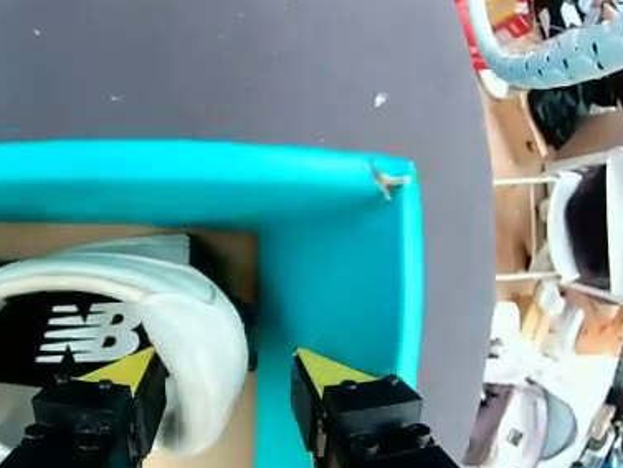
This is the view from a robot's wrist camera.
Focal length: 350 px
The shoe near (33,344) sits 121 mm from the camera.
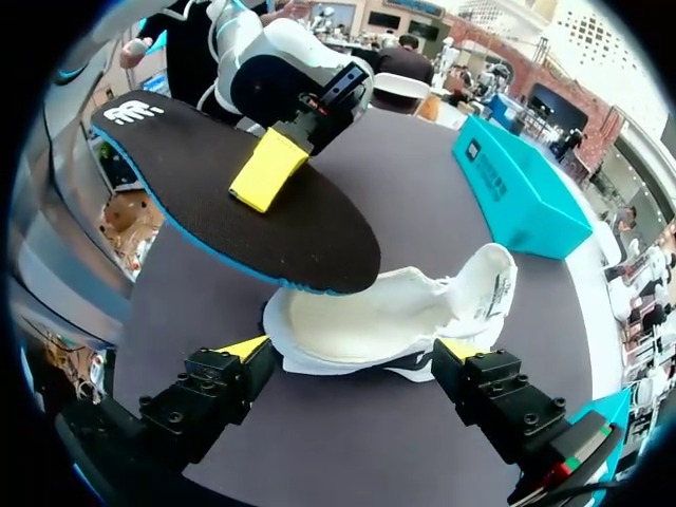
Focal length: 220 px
The spot at (394,173) sits 445 mm from the camera.
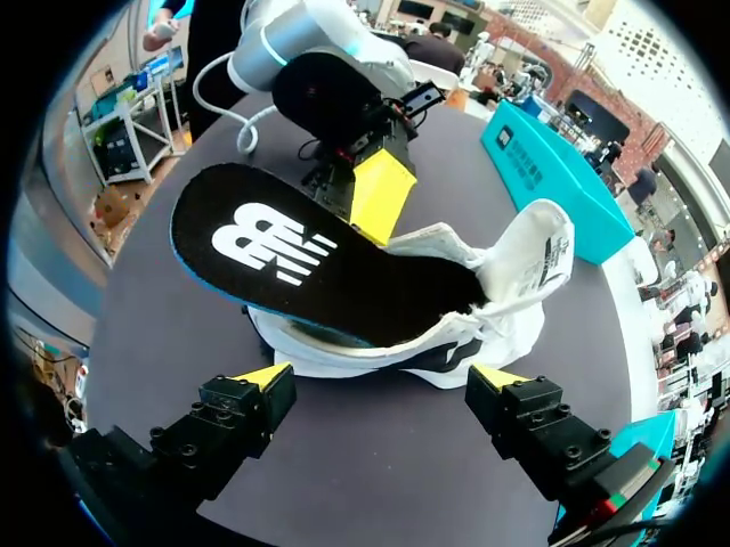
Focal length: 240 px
The shoe near (518,268) sits 144 mm from the camera.
